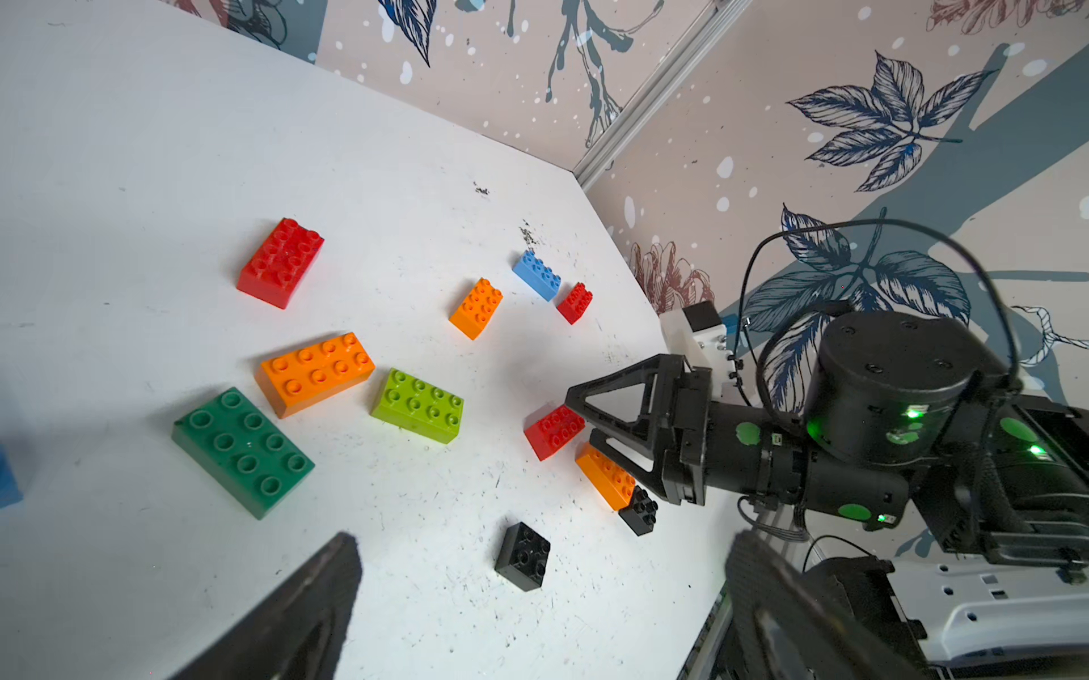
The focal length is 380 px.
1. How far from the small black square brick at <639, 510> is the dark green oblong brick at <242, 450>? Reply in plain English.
A straight line from the dark green oblong brick at <242, 450> to the small black square brick at <639, 510> would be 33.4 centimeters long.
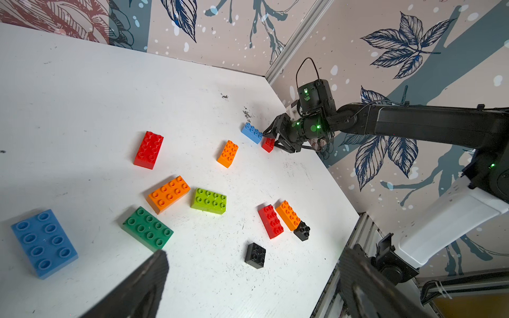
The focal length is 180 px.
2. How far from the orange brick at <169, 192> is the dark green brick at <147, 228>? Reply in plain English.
A straight line from the dark green brick at <147, 228> to the orange brick at <169, 192> would be 6.1 centimeters long.
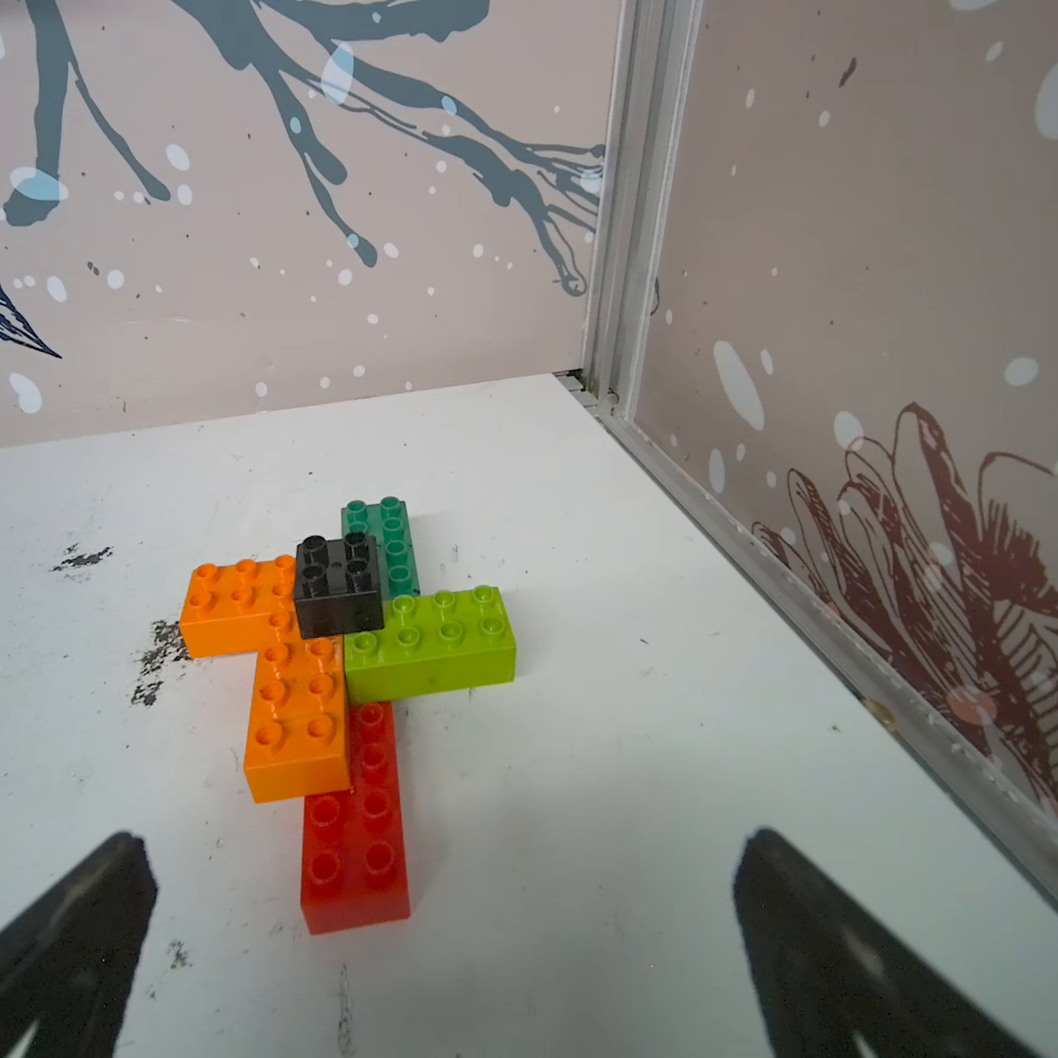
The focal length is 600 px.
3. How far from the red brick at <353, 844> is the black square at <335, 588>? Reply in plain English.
A straight line from the black square to the red brick at <353, 844> would be 8.1 centimeters long.
